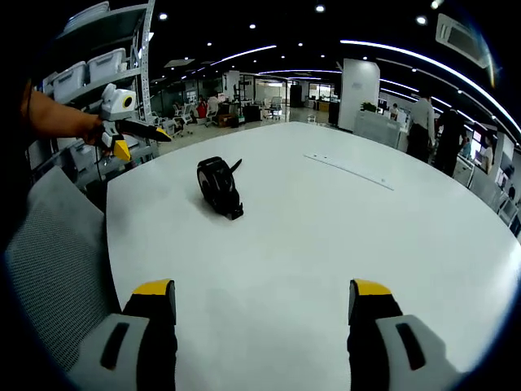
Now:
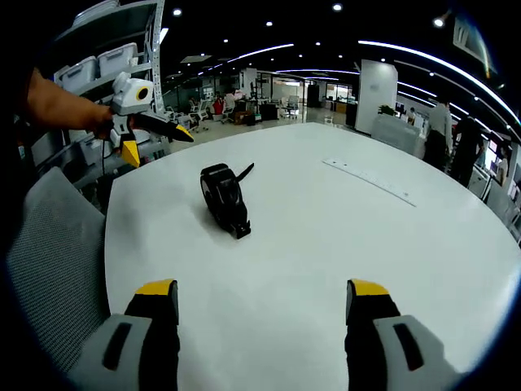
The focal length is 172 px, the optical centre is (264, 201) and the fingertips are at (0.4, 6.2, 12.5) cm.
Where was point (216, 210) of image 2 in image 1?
[213, 196]
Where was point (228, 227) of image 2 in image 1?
[223, 211]
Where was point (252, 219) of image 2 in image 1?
[244, 204]
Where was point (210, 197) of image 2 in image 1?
[207, 186]
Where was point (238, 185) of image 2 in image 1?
[231, 174]
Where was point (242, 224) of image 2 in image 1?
[236, 207]
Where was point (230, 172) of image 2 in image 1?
[224, 163]
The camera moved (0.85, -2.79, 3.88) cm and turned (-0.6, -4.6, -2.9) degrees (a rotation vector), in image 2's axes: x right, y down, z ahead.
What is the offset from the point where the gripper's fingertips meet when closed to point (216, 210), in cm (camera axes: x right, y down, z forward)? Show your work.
In image 1: (213, 196)
Lens distortion: small
With the camera's turn undone = (213, 196) rotated by (0.6, 4.6, 2.9) degrees = (228, 192)
Parallax in y = 192 - 210 = -18 px
Pixels from centre = 192 - 201 = -9 px
Depth = (focal length * move down - pixels from centre * move ahead) / parallax = (172 * (-2.79) - (-9) * 3.88) / (-18) = (-479.88 - (-34.92)) / (-18) = -444.96 / (-18) = 24.7 cm
Right of the camera: about -7.0 cm
Down from the camera: about 1.4 cm
From the fingertips = (right, down, depth) - fingertips = (-7.0, 1.4, 24.7) - (0.4, 6.2, 12.5) = (-7.4, -4.8, 12.2) cm
Would closing now pinch that exact spot? no
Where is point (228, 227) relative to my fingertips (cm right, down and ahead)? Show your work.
In image 1: (223, 211)
Lens distortion: small
With the camera's turn undone = (223, 211) rotated by (0.6, 4.6, 2.9) degrees = (237, 207)
Parallax in y = 207 - 227 = -20 px
Pixels from centre = 207 - 201 = 6 px
Depth = (focal length * move down - pixels from centre * move ahead) / parallax = (172 * (-2.79) - 6 * 3.88) / (-20) = (-479.88 - 23.28) / (-20) = -503.16 / (-20) = 25.2 cm
Right of the camera: about -5.4 cm
Down from the camera: about 3.9 cm
From the fingertips = (right, down, depth) - fingertips = (-5.4, 3.9, 25.2) - (0.4, 6.2, 12.5) = (-5.8, -2.3, 12.7) cm
Would closing now pinch that exact spot? no
